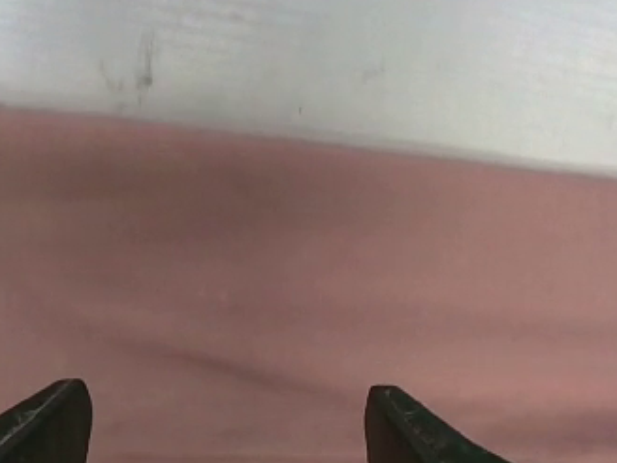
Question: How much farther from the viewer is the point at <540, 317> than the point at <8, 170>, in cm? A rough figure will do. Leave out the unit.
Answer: 6

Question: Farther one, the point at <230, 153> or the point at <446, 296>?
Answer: point at <446, 296>

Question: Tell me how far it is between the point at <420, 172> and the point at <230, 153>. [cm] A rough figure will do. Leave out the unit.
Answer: 5

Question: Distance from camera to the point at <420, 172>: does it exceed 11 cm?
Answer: yes

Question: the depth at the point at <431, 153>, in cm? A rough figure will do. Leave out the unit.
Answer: 21

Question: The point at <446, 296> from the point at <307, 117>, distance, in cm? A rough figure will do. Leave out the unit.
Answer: 7

